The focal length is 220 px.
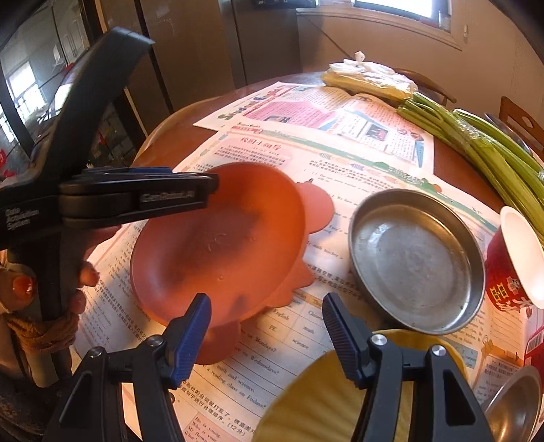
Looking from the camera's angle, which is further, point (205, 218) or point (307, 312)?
point (205, 218)

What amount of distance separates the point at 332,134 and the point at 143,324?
31.3cm

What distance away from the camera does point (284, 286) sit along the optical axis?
13.2cm

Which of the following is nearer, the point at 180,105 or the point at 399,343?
the point at 399,343

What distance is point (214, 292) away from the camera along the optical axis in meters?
0.154

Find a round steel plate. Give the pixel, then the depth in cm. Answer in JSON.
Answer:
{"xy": [416, 258], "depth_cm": 15.8}

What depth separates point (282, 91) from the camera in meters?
0.419

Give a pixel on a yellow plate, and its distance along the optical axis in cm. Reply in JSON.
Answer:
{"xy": [327, 401], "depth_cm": 9.8}

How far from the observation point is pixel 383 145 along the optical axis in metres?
0.269

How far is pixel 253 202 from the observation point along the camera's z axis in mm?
196

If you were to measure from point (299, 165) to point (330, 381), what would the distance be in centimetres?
21.4

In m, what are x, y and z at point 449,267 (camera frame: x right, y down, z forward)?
(0.162, 0.038, 0.147)

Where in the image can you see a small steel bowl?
[516, 415]

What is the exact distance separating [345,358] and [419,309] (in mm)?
102

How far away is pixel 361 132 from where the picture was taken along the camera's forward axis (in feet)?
0.947

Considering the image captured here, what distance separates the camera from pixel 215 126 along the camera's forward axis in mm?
333

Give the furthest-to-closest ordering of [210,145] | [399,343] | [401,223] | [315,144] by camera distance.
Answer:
1. [210,145]
2. [315,144]
3. [401,223]
4. [399,343]

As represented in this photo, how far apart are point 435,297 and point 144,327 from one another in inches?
9.50

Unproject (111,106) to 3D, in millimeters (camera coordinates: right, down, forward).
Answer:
(-1188, -903, 1148)

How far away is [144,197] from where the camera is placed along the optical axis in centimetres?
8.6
